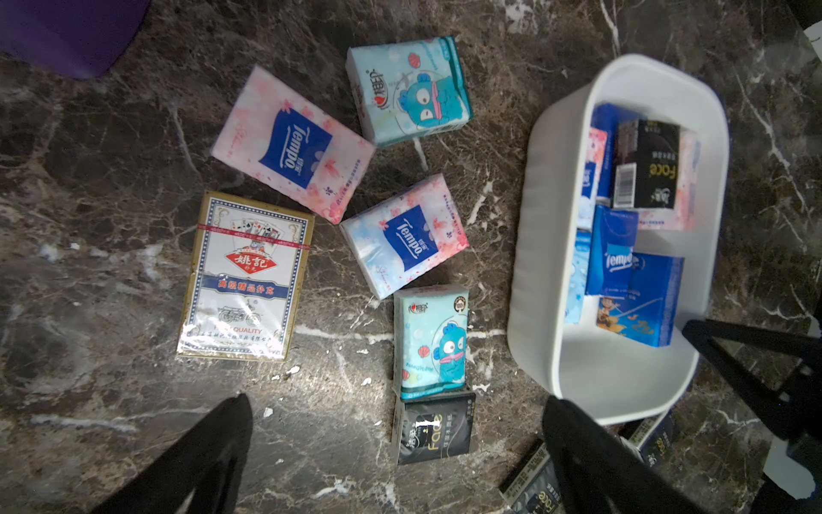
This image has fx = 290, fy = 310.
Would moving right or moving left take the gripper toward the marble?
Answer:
Left.
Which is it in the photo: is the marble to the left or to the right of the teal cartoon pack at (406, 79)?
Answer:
Left.
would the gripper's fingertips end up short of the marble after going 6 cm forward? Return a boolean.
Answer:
True
